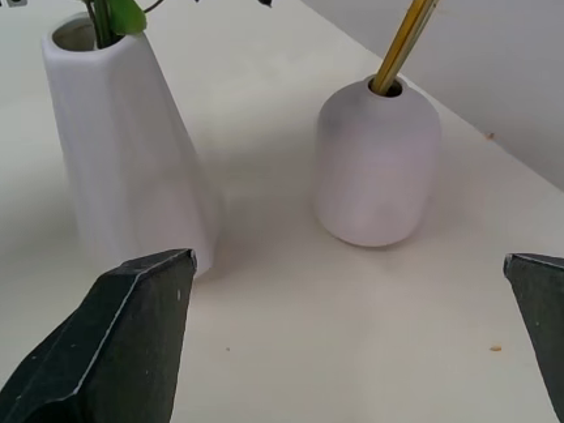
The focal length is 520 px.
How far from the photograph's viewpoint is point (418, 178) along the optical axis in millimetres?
289

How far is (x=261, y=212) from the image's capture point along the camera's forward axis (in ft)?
1.11

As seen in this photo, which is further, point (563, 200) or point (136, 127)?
point (563, 200)

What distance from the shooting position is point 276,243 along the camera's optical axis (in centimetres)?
32.2

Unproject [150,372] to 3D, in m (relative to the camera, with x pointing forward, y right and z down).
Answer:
(0.077, -0.019, 0.024)

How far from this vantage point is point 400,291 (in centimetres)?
29.8

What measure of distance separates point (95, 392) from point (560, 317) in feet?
0.23

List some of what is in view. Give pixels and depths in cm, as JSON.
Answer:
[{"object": "tall vase", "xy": [128, 150], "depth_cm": 23.4}, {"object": "round vase", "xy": [374, 163], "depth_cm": 27.7}]

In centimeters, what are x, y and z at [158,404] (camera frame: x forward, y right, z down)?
(8.0, -1.9, 3.0)

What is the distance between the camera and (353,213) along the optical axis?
303mm

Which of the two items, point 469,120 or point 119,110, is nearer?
point 119,110

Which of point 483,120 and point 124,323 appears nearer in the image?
point 124,323

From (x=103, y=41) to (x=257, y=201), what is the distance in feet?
0.51

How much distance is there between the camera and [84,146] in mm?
231

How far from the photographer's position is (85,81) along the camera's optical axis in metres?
0.21

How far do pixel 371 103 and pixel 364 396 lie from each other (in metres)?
0.15

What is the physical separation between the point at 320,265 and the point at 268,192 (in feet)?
0.22

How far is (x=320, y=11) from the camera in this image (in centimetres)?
51.6
